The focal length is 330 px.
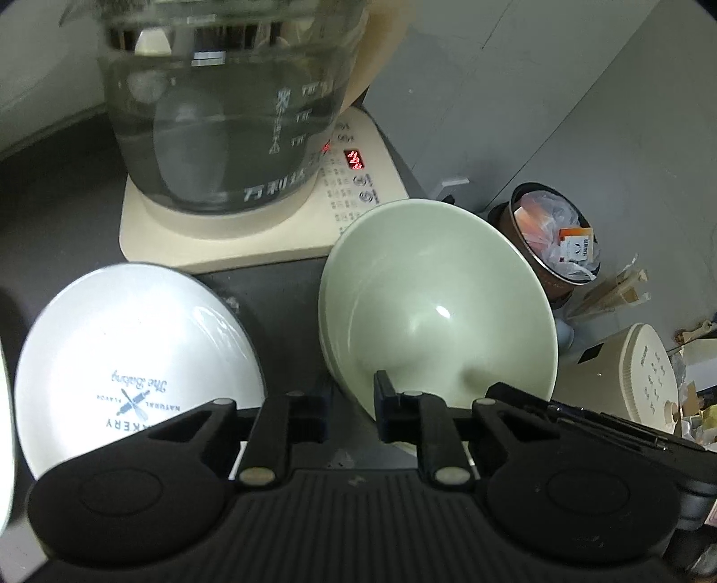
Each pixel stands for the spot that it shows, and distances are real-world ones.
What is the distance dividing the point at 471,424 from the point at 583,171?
796 mm

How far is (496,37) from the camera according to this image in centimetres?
33.2

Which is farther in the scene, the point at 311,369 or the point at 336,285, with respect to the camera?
the point at 311,369

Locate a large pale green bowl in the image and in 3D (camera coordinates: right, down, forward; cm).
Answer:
(439, 305), at (5.8, 0.6, 22.7)

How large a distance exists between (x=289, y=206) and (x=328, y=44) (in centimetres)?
11.8

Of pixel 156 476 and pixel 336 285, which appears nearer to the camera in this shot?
pixel 156 476

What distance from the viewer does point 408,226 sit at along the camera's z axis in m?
0.204

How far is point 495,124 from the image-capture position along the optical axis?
546mm

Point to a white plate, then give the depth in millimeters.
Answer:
[135,358], 183 millimeters

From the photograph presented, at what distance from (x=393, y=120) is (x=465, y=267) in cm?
33.0

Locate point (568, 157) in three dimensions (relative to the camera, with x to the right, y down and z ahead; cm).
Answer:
(51.2, -33.7, 63.2)

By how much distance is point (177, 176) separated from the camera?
15.5cm

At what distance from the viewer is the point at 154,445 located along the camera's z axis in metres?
0.062

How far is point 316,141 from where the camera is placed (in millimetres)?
179

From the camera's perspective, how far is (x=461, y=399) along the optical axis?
205 mm

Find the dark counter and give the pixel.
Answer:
[54,215]

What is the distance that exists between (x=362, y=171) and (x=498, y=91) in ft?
1.264

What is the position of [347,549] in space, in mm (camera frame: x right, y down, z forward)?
(-1, 39, 41)

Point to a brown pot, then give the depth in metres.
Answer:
[556, 242], 0.546 metres

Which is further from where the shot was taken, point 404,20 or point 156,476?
point 404,20

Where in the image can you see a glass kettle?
(224, 112)

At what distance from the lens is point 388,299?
0.218 metres

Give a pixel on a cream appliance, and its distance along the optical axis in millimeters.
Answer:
(637, 381), 321 millimeters
